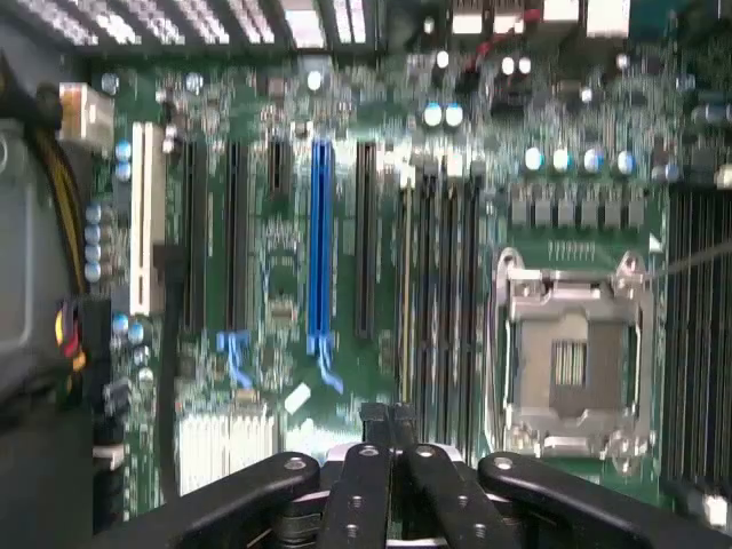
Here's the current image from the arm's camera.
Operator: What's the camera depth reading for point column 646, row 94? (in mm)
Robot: 208 mm
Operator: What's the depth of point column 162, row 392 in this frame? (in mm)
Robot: 213 mm
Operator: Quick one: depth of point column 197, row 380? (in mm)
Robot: 219 mm
